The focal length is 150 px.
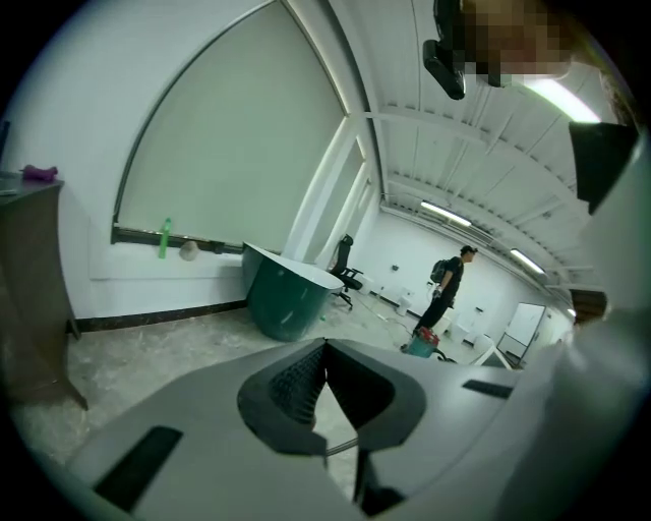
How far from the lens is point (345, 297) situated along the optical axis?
8.781ft

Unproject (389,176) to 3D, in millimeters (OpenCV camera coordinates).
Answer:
(1463, -1933, 2985)

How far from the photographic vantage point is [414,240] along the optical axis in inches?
159.13

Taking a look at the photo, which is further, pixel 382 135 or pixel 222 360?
pixel 382 135

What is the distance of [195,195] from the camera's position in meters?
0.794

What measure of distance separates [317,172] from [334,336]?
1.918m

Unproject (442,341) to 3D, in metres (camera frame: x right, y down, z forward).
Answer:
(2.767, 1.796, 2.791)

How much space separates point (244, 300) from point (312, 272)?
33.79 inches

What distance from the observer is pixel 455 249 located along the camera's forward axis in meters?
3.540

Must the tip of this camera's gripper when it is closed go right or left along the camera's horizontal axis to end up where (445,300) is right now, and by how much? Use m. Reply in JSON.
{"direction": "right", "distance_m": 1.618}

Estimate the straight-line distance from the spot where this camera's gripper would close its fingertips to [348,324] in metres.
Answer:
2.103

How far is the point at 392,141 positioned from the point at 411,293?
11.732 ft

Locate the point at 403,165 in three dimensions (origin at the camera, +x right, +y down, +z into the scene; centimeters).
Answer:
(158.6, -194.5, 253.1)

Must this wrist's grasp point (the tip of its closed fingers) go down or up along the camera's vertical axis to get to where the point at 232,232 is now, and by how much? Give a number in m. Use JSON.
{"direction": "up", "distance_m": 0.315}

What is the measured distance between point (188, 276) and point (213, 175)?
69.1cm

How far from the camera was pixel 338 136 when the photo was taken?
1.622 meters

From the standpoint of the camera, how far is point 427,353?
1461 mm

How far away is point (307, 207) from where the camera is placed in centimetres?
175.7

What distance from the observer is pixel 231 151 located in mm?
838

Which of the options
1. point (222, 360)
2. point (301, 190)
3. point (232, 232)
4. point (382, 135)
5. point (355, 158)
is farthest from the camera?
point (355, 158)

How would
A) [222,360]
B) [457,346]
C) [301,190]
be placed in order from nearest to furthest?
1. [222,360]
2. [301,190]
3. [457,346]

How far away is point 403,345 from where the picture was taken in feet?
5.969

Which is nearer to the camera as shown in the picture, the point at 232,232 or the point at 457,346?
the point at 232,232

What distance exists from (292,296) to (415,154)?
2963mm

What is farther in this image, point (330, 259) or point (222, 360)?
point (330, 259)

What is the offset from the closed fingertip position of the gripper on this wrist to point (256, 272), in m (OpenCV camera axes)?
(-0.394, -0.003, 0.748)

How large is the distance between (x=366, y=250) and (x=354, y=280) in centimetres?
218.3
